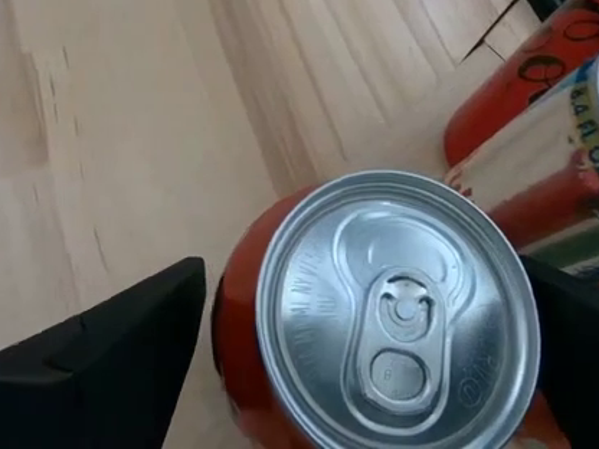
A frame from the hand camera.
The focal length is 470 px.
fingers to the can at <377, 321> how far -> 2.8 centimetres.
